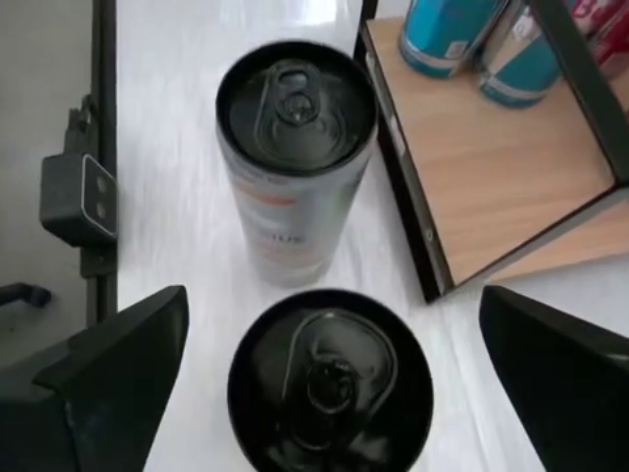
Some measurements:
How far is pixel (181, 49) from me, looking through this camera? Use centimeters.

34.1

How much deeper does pixel (467, 383) sit in the image than pixel (117, 449)? Use centimeters.

19.1

What's the z-distance of pixel (0, 173) from the camera? Use centimeters.

116.7

Estimate the camera's range to pixel (604, 20). Use centimeters.

24.8

the depth at pixel (130, 93)? Use centimeters.

32.4

What's the depth to pixel (205, 426)? Use centimeters.

24.8

Find the distance between pixel (467, 383) and pixel (604, 20). Use centimeters.

22.8

